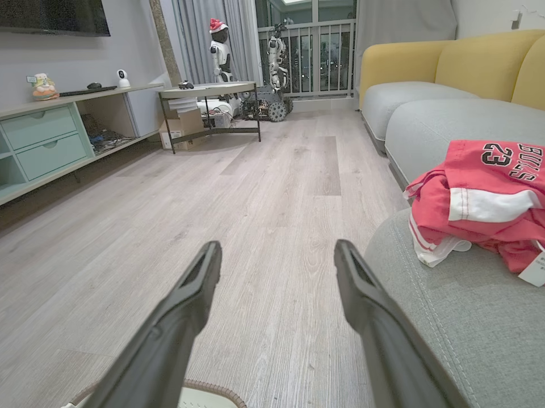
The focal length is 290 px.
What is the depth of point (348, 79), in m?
3.748
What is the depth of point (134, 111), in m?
2.122
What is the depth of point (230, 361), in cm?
65.8
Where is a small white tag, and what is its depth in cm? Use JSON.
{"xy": [539, 271], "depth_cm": 29.3}
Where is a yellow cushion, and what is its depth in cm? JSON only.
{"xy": [478, 66], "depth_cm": 175.8}
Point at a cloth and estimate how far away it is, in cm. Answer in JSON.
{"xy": [514, 194], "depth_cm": 30.5}
